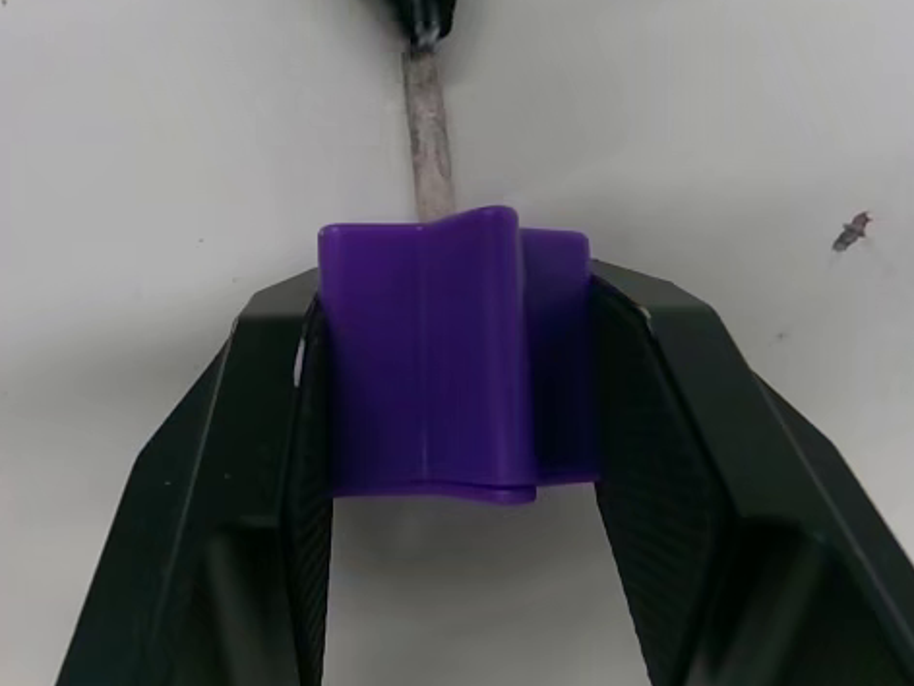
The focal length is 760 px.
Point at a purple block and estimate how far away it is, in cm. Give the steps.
Location: (454, 314)
Endpoints: (451, 217), (464, 496)
Apparent span = sqrt((464 - 451)**2 + (496 - 217)**2) = 279 px
Physical span ~ 2.9 cm
Depth = focal length * physical span / apparent span = 760 * 2.9 / 279 = 7.9 cm
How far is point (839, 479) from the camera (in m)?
0.062
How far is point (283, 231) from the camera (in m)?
0.104
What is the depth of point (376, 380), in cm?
8.3
